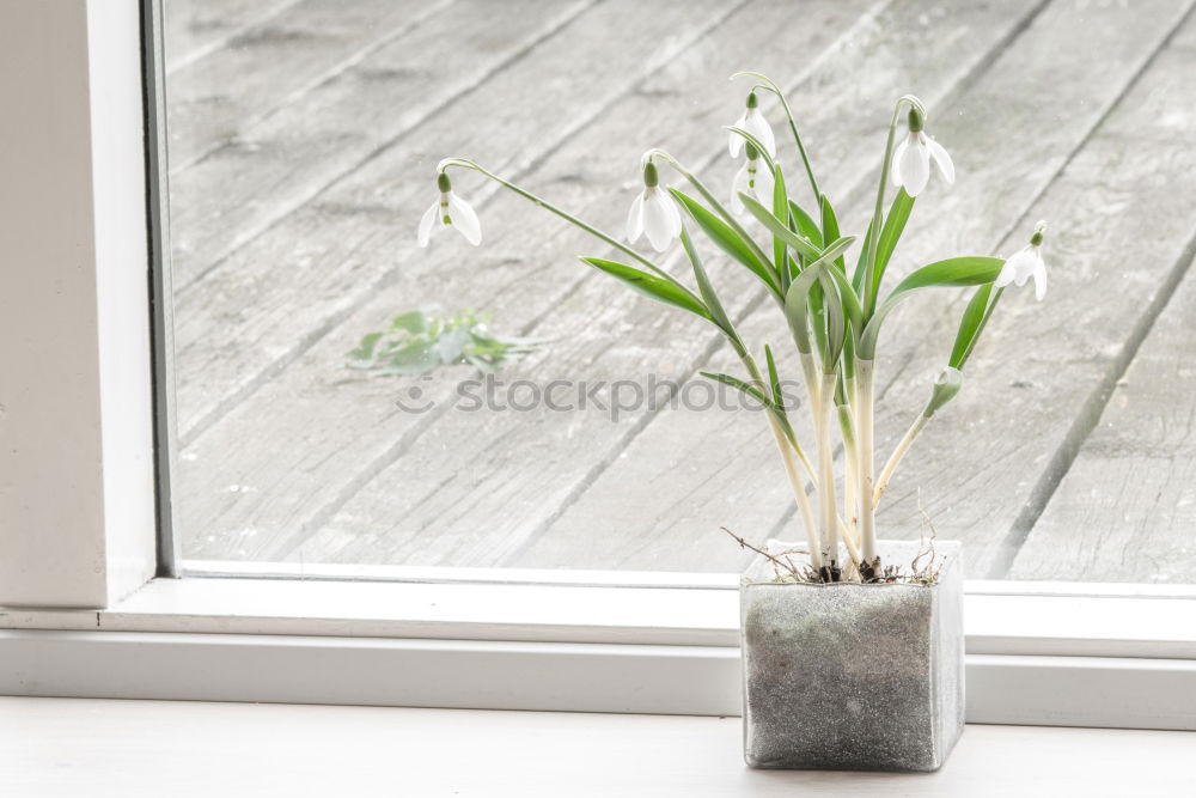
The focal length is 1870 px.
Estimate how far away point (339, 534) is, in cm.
88.9
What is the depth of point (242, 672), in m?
0.80
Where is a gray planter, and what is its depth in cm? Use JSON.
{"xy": [853, 668], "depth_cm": 70.1}
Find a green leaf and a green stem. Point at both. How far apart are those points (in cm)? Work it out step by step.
Green leaf: at (929, 280), depth ≈ 68.4 cm
Green stem: at (559, 213), depth ≈ 66.9 cm
Offset across the image ≈ 13.7 cm
Depth offset = 68.4 - 66.9 = 1.5 cm
Straight-line distance = sqrt(offset across the image^2 + depth offset^2) = sqrt(13.7^2 + 1.5^2) = 13.8 cm
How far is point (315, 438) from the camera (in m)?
0.95
